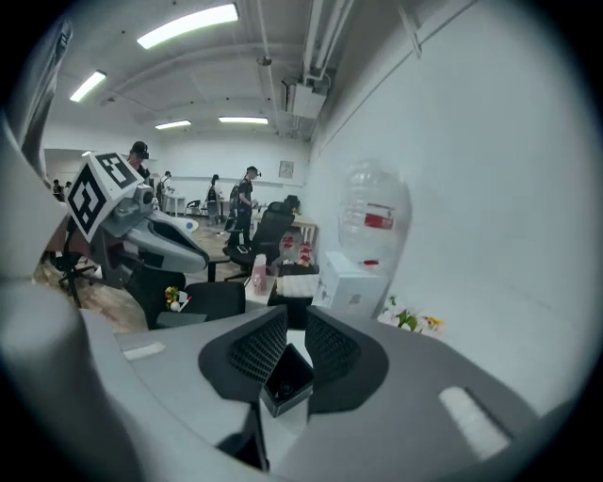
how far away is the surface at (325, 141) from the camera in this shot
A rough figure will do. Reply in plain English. 2.2 meters.
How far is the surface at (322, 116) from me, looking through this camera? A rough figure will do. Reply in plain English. Somewhere near 2.5 meters.
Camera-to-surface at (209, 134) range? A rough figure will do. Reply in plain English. That's 3.5 meters.
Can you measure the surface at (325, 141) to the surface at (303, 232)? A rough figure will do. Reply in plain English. Looks like 1.9 meters.
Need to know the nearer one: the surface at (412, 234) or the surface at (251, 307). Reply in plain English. The surface at (412, 234) is in front.
